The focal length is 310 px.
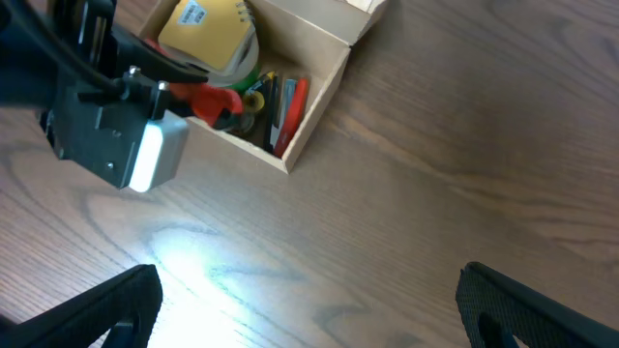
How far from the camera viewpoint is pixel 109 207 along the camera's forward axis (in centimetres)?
38.3

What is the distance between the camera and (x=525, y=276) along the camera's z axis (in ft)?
1.253

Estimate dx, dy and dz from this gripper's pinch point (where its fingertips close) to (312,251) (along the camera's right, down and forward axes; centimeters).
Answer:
(0.8, 6.2, 28.7)

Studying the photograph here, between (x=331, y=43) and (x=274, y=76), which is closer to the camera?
(x=331, y=43)

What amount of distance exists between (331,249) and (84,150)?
283 mm

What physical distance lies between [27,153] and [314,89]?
369 mm

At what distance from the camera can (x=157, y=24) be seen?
326 mm

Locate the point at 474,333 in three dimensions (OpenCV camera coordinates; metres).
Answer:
(0.047, 0.045, 0.086)

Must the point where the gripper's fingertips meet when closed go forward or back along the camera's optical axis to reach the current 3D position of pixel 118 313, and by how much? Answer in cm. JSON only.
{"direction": "back", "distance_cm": 1.9}

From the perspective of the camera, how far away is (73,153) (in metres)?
0.171

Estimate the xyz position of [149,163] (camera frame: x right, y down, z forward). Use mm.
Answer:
(-79, -4, 158)

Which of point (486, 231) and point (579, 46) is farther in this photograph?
point (579, 46)

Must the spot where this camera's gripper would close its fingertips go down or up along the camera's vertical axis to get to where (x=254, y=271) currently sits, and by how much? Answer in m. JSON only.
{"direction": "down", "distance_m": 0.084}

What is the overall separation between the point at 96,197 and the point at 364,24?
0.377m

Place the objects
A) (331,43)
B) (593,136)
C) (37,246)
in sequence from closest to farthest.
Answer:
(331,43)
(37,246)
(593,136)

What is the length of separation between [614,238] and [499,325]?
46.0cm

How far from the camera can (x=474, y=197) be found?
1.288 ft

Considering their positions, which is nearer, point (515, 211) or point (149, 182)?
point (149, 182)

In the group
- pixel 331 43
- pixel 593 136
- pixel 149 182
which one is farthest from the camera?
pixel 593 136

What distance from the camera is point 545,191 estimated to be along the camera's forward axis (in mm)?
395

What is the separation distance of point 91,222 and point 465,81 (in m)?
0.507

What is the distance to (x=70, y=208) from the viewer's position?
1.252 feet

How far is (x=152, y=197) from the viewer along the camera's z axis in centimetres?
38.5

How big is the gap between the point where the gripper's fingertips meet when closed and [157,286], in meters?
0.047

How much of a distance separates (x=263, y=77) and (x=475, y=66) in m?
0.279

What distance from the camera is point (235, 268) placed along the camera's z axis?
377mm

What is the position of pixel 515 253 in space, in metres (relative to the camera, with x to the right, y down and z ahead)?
(0.258, 0.101, 0.385)
